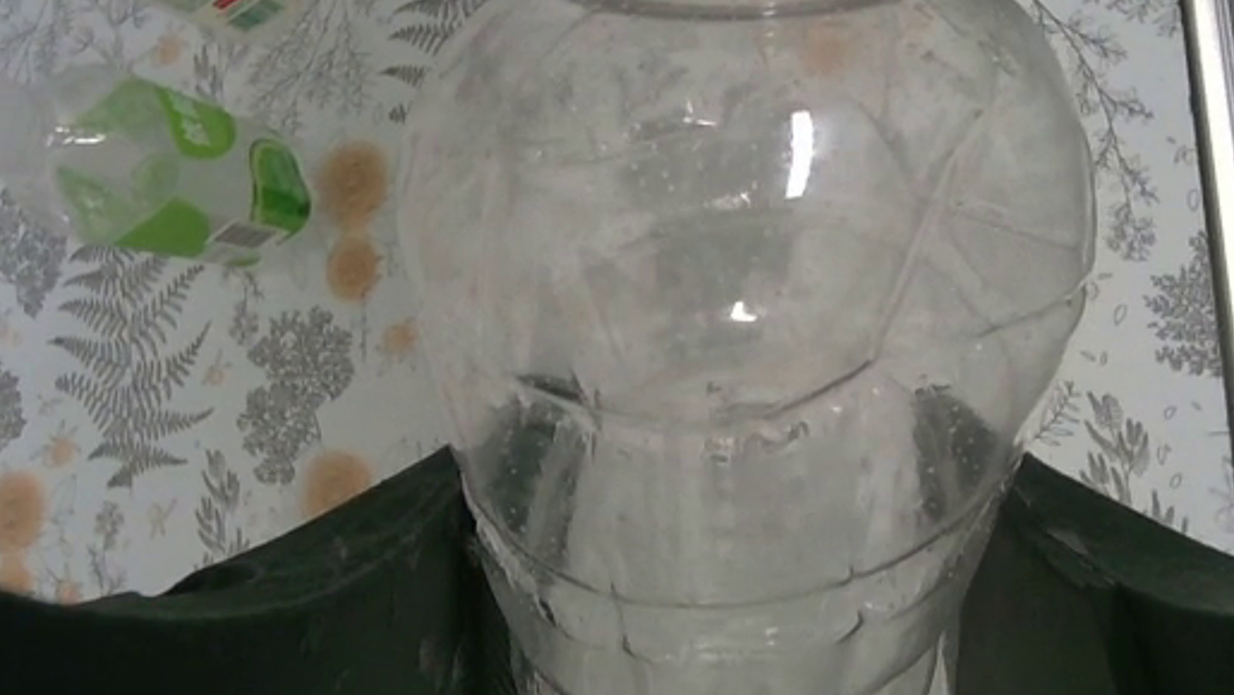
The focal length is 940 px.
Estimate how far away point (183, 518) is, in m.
0.453
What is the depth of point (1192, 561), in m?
0.080
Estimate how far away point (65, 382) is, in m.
0.480
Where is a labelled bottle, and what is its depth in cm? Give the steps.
Pixel: (125, 164)
Edges: (128, 247), (154, 84)
Size in the image = √((154 − 128)² + (247 − 84)²) = 165 px
Physical size ≈ 6.4 cm
Distance from the camera = focal length × physical size ÷ size in the image = 940 × 6.4 ÷ 165 = 36.5 cm
